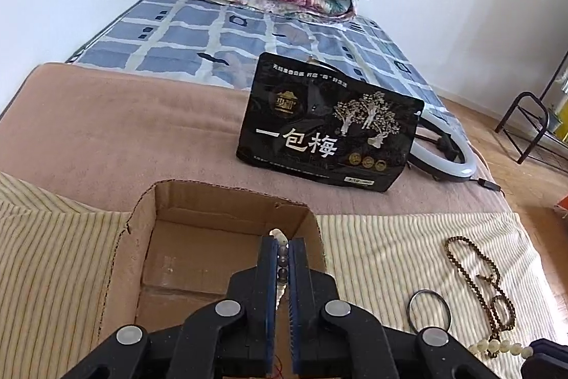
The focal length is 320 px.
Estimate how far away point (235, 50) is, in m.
0.701
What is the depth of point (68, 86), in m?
0.425
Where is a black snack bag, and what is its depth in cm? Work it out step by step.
Position in the image: (317, 123)
Endpoints: (317, 180), (343, 73)
Span in the image = √((343 - 317)² + (180 - 73)²) = 110 px
Real span ≈ 14.8 cm
Depth = focal length × real span / span in the image = 320 × 14.8 / 110 = 43.1 cm
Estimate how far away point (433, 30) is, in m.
1.539
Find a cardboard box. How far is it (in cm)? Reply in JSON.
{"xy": [183, 241], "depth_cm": 30.8}
